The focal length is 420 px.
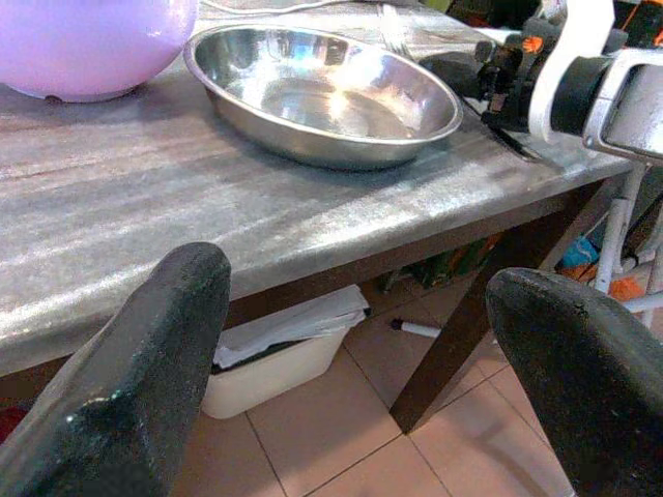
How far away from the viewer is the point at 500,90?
303 millimetres

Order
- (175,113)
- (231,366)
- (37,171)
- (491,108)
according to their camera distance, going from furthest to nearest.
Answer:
(231,366), (491,108), (175,113), (37,171)

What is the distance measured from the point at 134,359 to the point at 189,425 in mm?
26

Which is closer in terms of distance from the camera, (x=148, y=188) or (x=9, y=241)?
(x=9, y=241)

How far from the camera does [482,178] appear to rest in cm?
25.7

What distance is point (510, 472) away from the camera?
0.875m

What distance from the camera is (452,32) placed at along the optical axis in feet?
1.747

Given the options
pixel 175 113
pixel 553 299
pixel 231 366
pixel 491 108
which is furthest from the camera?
pixel 231 366

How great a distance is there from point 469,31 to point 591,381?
0.597 m

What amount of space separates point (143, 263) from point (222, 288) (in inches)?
3.02

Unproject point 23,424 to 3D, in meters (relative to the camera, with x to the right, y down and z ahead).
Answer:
(-0.040, 0.022, 0.053)

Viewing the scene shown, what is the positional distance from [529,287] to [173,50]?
0.671 ft

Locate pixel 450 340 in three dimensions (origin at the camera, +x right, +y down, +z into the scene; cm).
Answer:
(19.2, 15.6, 70.5)

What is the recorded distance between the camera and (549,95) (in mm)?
267

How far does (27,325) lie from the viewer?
0.423 ft

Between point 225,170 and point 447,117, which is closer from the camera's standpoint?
point 225,170

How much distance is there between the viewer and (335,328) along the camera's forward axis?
2.538 feet

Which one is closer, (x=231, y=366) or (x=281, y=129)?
(x=281, y=129)

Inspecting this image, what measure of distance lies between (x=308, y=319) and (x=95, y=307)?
0.605 m

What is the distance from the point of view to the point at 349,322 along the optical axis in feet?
2.581

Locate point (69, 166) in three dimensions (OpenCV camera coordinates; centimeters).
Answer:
(-11.8, -3.6, 18.6)

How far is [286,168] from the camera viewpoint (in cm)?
22.1

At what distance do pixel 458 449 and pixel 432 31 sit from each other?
80.2 cm
